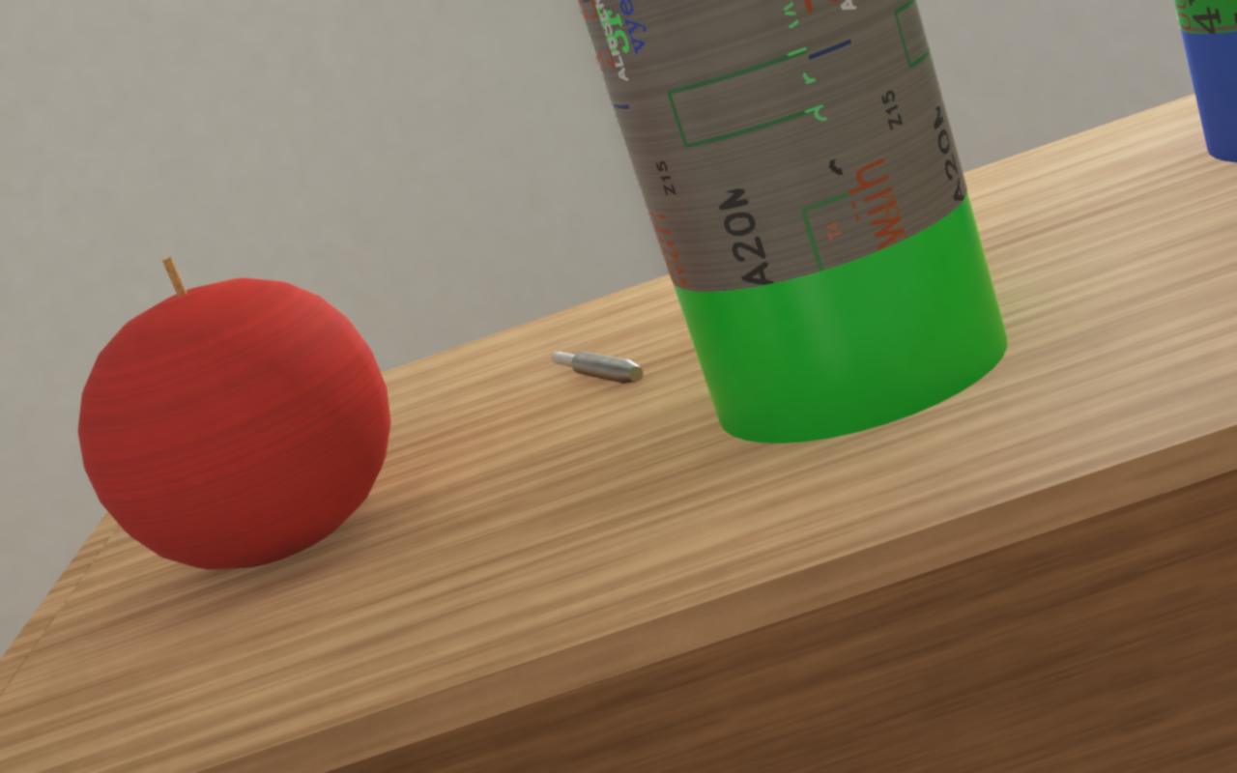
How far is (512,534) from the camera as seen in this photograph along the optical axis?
0.373m

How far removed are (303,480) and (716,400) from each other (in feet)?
0.343

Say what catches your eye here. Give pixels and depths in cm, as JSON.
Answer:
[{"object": "plug", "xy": [600, 366], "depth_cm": 46.3}]

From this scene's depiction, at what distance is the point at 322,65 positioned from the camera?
14.497 feet

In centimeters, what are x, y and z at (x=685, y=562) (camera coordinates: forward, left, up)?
(32.4, -1.4, -3.7)

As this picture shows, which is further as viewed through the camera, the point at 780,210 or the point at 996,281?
the point at 996,281

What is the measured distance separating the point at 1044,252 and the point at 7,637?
3.798m

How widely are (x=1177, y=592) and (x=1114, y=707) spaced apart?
5.4 centimetres

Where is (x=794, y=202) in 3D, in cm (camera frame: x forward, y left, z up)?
(34.4, -3.9, 4.1)

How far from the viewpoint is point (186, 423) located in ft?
1.217

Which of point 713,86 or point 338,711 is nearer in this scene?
point 338,711

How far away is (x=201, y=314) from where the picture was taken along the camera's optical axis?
384 mm

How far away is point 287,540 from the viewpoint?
0.391 meters

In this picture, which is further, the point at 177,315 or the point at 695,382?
the point at 695,382

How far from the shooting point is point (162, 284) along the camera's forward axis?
4.088 m

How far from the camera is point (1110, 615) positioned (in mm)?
614

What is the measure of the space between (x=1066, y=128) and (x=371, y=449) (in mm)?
3912

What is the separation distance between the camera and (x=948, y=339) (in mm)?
360
